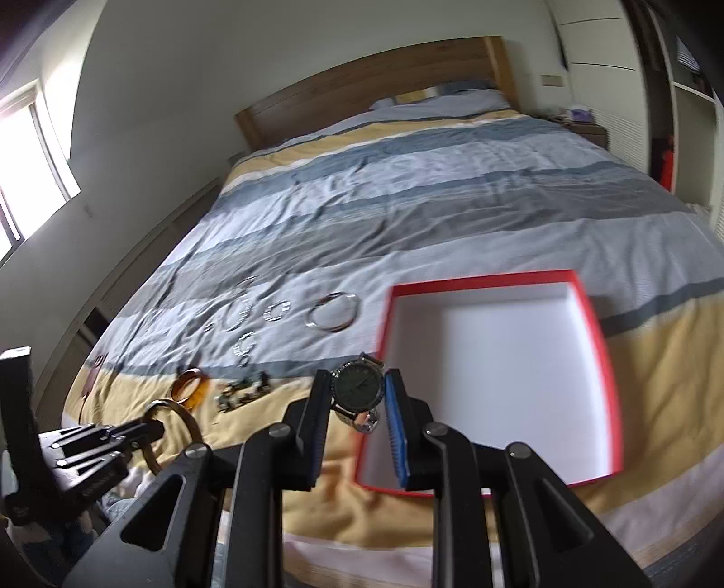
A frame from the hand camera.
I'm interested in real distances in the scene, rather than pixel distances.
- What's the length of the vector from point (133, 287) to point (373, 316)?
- 1632 millimeters
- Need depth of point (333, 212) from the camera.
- 619 millimeters
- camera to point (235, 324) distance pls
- 422 millimeters
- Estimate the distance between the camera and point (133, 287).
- 1247 millimeters
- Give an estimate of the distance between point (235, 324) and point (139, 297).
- 634 millimeters
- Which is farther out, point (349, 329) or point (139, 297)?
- point (139, 297)
